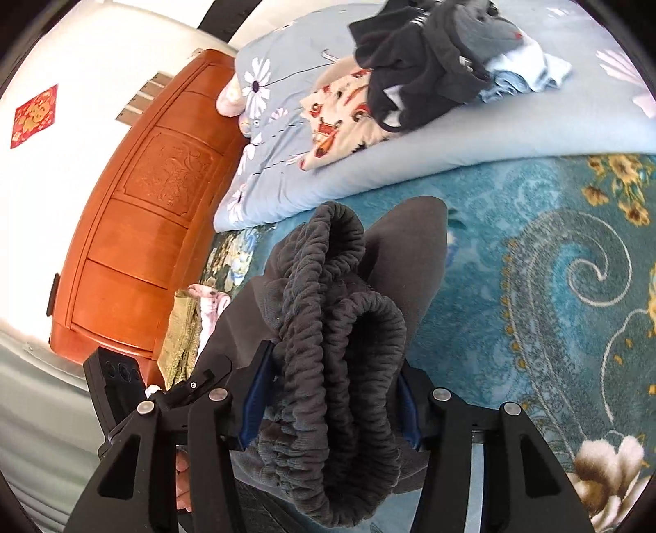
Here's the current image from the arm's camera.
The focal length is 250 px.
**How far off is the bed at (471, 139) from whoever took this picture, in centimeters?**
About 22.4 cm.

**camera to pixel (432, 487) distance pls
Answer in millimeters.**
About 41 mm.

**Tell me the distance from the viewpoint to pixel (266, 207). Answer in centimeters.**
About 53.5 cm.

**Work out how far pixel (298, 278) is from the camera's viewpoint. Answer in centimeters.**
About 9.6 cm.

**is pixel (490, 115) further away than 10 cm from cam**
Yes.

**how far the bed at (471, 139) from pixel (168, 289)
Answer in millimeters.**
About 1039 mm.

